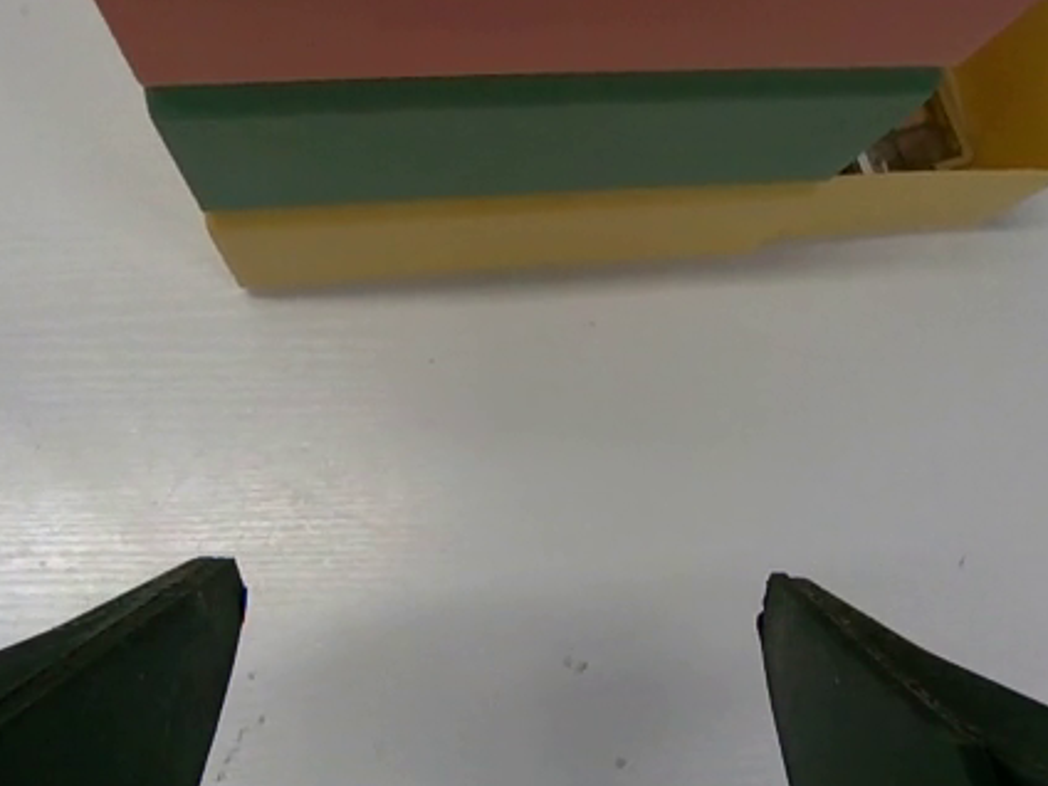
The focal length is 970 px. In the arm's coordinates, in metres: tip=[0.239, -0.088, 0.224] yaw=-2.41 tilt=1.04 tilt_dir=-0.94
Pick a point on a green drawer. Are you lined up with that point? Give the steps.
Green drawer: at (587, 132)
Where the gripper would land, going straight down: (421, 609)
Error right in the picture: about 0.032 m
Error up in the picture: about 0.121 m
Picture right, in the arm's axes = (cos(yaw), sin(yaw)) = (cos(-2.41), sin(-2.41)) = (-0.744, -0.668)
Picture up, in the arm's axes = (-sin(yaw), cos(yaw)) = (0.668, -0.744)
Move = error right * picture right + error up * picture up = 0.032 * (-0.744, -0.668) + 0.121 * (0.668, -0.744) = (0.057, -0.111) m
Goal = tip + move = (0.239, -0.088) + (0.057, -0.111) = (0.296, -0.199) m
Distance to move = sqrt(0.057^2 + (-0.111)^2) = 0.125 m
Lined up (within 0.02 m)? 0.125 >= 0.02, so no
